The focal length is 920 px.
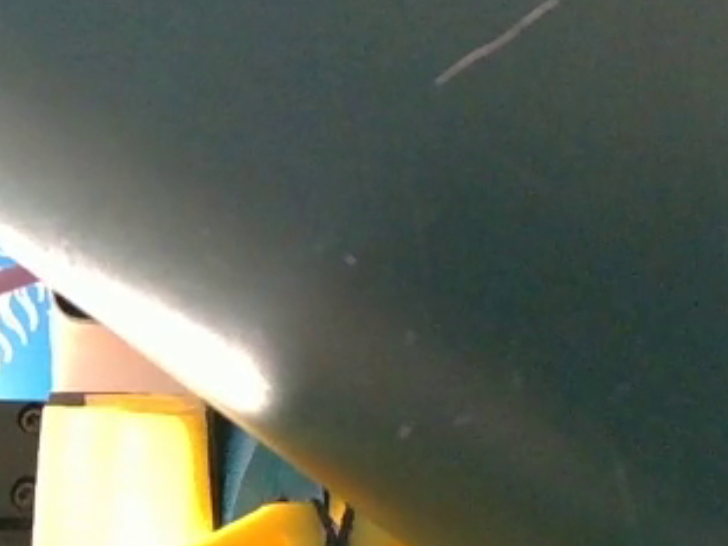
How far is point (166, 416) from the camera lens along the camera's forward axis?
0.406ft

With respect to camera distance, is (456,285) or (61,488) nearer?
(456,285)

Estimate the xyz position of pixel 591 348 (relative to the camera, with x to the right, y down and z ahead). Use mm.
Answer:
(10, 3, 43)

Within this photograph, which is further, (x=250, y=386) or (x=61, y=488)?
(x=61, y=488)

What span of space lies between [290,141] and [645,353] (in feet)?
0.063

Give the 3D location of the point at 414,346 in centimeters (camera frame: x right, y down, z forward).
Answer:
(0.2, 0.3, 4.4)

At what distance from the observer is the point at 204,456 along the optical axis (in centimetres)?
11.8

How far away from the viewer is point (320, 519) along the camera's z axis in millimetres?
87

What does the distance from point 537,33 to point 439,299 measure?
13mm

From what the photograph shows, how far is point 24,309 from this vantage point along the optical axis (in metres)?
0.797

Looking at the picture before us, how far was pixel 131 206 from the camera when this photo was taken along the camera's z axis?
4.7 centimetres

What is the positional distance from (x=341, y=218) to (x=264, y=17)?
11 millimetres

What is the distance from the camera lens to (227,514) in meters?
0.114

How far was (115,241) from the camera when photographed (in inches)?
1.89

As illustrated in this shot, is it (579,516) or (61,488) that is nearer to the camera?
(579,516)

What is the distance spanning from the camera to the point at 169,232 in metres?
0.046

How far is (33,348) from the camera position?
80.1cm

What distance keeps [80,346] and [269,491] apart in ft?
0.348

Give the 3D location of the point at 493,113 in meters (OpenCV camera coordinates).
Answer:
(0.006, -0.007, 0.043)
